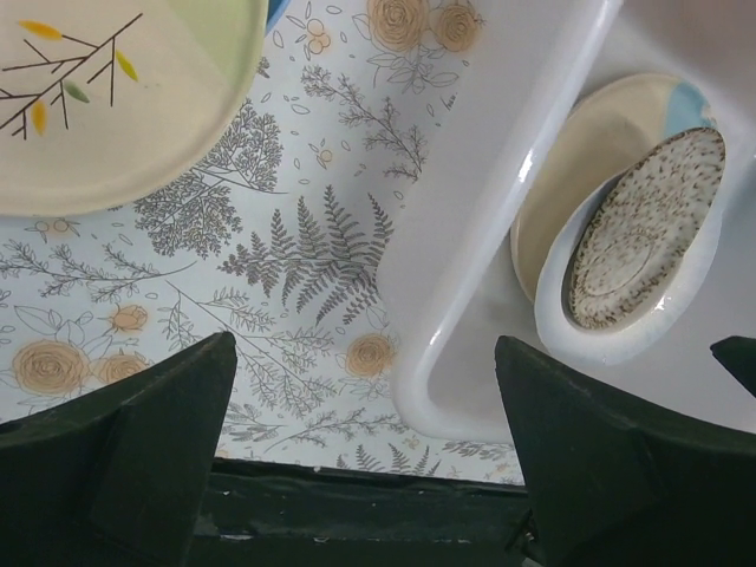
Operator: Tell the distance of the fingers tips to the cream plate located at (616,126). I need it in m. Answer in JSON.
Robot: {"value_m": 0.308}
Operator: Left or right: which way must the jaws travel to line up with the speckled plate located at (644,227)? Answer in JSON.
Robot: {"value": "right"}
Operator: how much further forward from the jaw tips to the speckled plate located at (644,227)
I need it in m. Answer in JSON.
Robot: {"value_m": 0.181}
